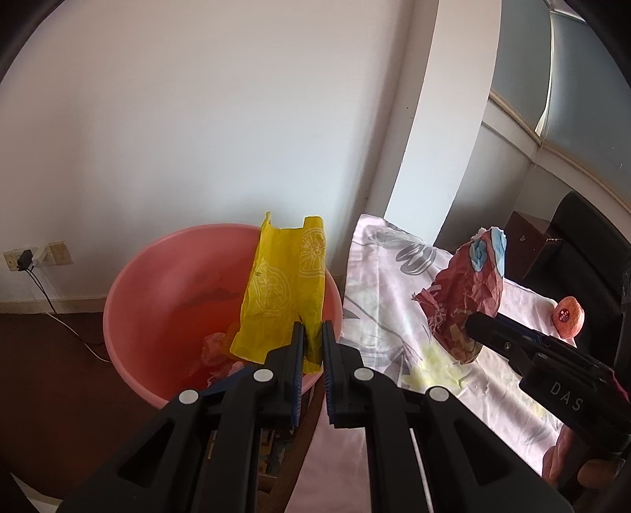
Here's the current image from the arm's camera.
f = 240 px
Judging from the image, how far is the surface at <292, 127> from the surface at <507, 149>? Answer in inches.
The surface at <292, 127> and the surface at <507, 149> are 47.1 inches apart.

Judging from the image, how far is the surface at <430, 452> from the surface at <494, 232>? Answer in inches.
The surface at <430, 452> and the surface at <494, 232> are 6.4 inches apart.

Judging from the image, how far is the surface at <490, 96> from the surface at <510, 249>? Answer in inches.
The surface at <490, 96> and the surface at <510, 249> are 25.1 inches apart.

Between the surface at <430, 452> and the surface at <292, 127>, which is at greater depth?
Comparing how far the surface at <430, 452> and the surface at <292, 127> are from the camera, the farther is the surface at <292, 127>.

